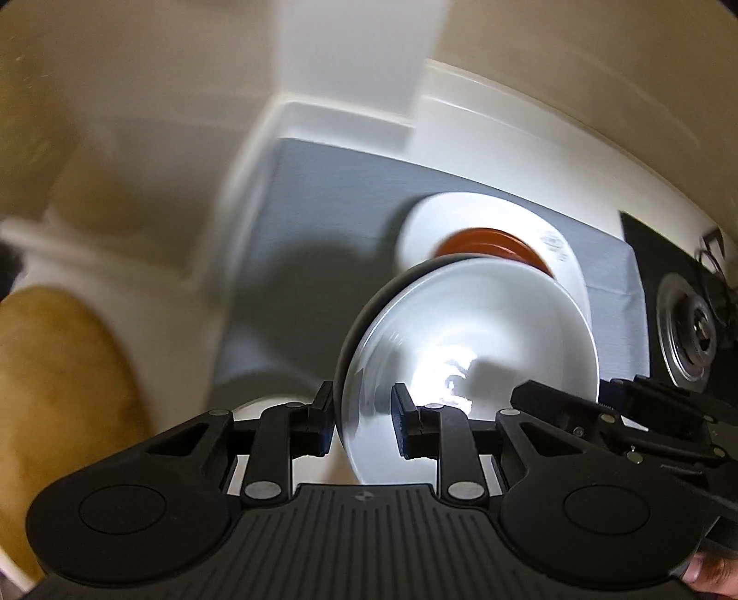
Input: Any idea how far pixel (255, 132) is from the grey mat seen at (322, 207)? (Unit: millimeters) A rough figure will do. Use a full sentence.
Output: Measured point to point, pixel (255, 132) and the grey mat seen at (322, 207) are 106 millimetres apart.
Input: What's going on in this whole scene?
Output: Seen from above, a black gripper has hold of a shiny white bowl over a grey-blue mat. Behind the bowl is a white dish with a reddish-brown one on it, and another pale round item is partly hidden by the gripper. A rounded wooden-looking object is at the left, and a black surface with a round metal part is at the right.
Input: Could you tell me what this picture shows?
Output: A black gripper is holding a white bowl above a grey-blue mat with other dishes on it.
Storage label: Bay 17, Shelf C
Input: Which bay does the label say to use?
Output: The label says to use Bay 17.
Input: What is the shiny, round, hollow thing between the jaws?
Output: A white bowl
